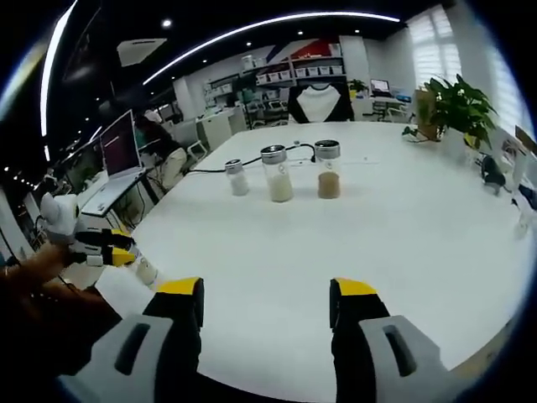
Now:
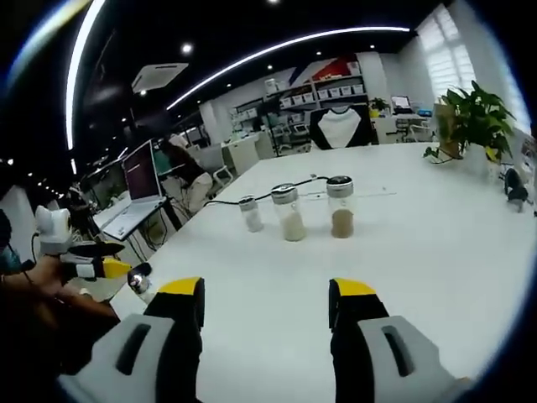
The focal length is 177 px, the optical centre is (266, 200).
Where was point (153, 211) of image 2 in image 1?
[132, 184]
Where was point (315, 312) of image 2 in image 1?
[314, 266]
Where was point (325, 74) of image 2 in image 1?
[305, 53]
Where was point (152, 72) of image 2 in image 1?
[129, 48]
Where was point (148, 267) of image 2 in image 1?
[132, 241]
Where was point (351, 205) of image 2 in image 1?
[336, 168]
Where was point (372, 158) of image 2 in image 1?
[350, 132]
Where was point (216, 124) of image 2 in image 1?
[190, 100]
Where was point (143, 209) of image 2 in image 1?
[123, 183]
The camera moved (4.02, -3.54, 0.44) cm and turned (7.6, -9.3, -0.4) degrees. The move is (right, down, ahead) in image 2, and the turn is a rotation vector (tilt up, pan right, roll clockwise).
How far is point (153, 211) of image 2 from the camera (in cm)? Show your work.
In image 1: (132, 184)
Lens distortion: too large to triangulate
Estimated depth ≈ 56.8 cm
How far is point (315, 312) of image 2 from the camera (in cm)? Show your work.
In image 1: (314, 266)
Lens distortion: too large to triangulate
Estimated depth ≈ 22.7 cm
